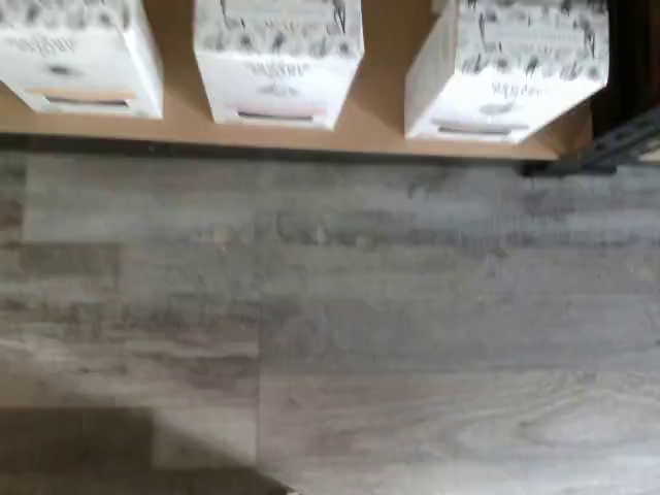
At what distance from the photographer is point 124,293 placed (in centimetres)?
66.0

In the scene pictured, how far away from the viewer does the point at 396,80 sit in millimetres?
646

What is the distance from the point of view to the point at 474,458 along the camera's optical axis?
687 millimetres

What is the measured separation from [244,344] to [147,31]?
323 mm

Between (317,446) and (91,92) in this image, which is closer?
(91,92)

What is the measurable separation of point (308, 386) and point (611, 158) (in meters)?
0.397

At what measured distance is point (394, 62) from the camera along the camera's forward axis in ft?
2.124

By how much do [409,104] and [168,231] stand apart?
288 millimetres

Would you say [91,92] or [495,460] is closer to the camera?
[91,92]

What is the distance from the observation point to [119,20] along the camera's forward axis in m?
0.435

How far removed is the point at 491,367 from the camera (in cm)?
70.0

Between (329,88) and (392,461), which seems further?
(392,461)

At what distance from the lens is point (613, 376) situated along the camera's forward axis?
71.8 cm

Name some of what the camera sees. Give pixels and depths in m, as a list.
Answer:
- pale board [375, 120]: 0.642 m

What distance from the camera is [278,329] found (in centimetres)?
67.4

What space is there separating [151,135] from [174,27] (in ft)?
0.367

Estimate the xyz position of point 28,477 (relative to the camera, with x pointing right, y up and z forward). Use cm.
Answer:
(-31.3, -22.1, 63.0)

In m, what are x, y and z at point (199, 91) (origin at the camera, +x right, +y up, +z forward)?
(-0.138, 0.166, 0.619)
